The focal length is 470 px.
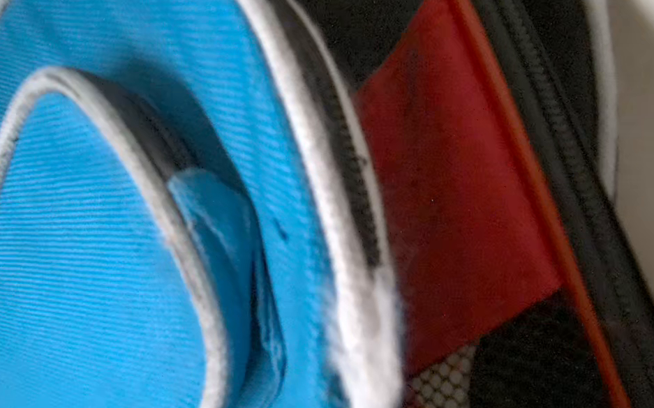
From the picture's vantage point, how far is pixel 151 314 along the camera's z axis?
0.302 ft

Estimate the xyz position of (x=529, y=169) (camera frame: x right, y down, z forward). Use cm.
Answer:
(3.7, -0.5, 8.9)

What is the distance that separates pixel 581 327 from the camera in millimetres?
90

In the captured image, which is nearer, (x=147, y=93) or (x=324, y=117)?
(x=324, y=117)

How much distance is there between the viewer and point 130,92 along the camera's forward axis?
94 mm

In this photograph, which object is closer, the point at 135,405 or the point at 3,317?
the point at 135,405

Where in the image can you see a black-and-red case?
[456, 190]

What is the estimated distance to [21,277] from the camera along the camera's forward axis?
12.0 centimetres

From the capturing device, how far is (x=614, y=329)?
8.9 cm

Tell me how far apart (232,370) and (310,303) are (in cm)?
2.5

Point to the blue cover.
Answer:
(93,297)

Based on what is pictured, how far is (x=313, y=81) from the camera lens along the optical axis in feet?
0.24

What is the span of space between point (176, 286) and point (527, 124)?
0.07 m

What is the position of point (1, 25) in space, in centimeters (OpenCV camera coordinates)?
(-8.1, -4.1, 11.9)

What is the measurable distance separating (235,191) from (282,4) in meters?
0.03

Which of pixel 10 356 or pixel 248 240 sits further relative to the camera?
pixel 10 356

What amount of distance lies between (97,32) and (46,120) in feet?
0.07

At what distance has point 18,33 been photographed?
11.7cm

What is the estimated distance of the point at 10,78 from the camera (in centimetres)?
12.2
